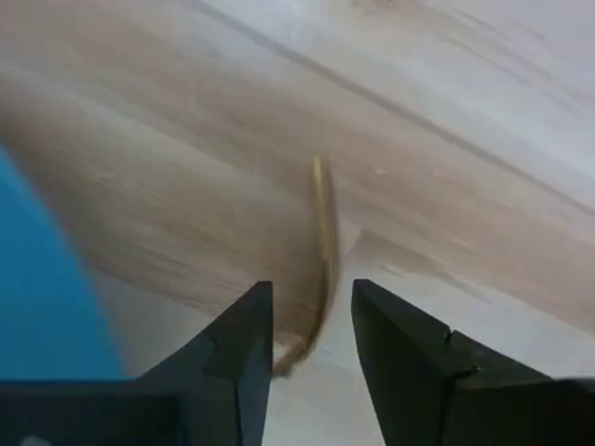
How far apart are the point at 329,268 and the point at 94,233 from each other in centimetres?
6.9

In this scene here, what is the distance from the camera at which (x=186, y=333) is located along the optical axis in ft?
0.394

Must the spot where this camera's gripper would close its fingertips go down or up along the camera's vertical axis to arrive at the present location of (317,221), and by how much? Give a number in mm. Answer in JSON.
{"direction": "up", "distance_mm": 19}

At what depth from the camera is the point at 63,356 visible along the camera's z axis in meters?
0.105

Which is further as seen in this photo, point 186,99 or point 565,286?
point 565,286

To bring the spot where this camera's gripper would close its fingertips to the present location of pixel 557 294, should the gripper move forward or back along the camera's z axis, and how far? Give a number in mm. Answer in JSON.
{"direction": "forward", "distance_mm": 24}

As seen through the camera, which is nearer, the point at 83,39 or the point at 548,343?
the point at 83,39

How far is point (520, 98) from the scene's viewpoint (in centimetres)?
11.9

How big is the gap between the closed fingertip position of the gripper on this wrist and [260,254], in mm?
20

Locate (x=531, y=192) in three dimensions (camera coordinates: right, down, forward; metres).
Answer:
(0.071, -0.009, 0.125)

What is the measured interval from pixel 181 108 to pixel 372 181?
0.188ft

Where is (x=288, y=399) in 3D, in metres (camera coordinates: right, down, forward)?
(-0.003, 0.057, 0.129)

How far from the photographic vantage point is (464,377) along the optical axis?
59 mm

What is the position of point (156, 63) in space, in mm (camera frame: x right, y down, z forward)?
(-37, -42, 104)

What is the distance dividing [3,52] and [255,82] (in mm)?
66

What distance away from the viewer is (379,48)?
0.363 feet

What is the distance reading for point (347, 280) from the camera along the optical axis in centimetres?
12.3

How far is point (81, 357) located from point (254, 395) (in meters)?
0.064

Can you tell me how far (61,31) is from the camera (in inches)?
3.90

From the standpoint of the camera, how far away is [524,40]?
4.54 inches

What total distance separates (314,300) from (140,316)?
5.2 centimetres

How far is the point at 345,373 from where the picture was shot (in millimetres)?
130

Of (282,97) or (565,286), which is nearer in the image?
(282,97)

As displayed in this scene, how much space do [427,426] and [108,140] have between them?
10.0cm

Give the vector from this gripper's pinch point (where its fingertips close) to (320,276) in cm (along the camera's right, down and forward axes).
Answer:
(0.2, -0.3, 1.2)
